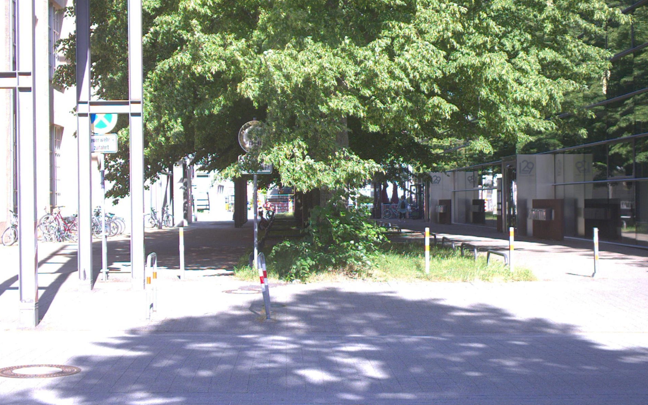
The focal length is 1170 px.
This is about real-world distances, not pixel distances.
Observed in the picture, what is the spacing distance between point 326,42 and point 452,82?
10.3 ft

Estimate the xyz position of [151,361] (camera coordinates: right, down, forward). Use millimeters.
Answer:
(-1660, 1522, 11264)

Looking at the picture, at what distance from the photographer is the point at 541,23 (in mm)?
24919

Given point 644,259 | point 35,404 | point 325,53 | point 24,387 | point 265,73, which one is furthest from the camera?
point 644,259

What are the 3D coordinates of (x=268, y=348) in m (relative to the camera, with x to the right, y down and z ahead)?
(-0.60, 1.57, 12.59)

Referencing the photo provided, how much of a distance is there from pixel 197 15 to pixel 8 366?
965 cm

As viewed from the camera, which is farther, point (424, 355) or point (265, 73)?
point (265, 73)

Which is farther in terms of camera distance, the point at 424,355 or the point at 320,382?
the point at 424,355

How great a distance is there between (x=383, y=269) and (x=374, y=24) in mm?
4756

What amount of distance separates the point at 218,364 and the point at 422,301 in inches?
280

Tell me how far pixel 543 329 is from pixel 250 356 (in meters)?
4.70

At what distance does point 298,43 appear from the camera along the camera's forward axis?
18.1 m

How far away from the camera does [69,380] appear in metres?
10.2

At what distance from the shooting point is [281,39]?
1873cm

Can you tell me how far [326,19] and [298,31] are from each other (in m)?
0.49

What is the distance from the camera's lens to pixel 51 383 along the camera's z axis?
10104 mm

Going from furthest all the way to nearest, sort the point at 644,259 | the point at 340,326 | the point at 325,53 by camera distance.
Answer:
the point at 644,259 > the point at 325,53 > the point at 340,326

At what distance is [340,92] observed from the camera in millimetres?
18035

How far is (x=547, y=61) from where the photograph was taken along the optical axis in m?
23.1

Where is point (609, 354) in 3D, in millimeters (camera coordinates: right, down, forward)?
(3011, 1597, 12340)

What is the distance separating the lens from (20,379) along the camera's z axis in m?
10.2

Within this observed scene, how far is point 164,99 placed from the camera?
72.4 feet
